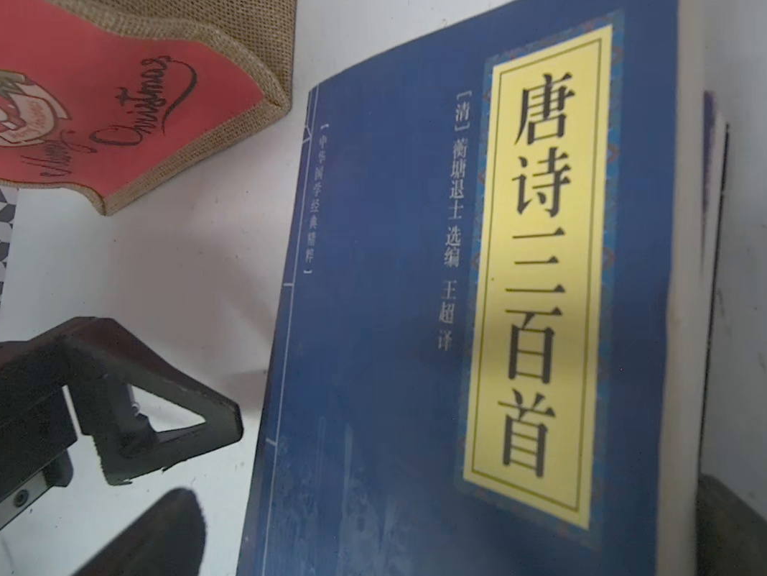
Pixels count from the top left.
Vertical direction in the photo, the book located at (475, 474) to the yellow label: up.
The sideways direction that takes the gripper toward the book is right.
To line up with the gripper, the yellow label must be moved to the left in this image.
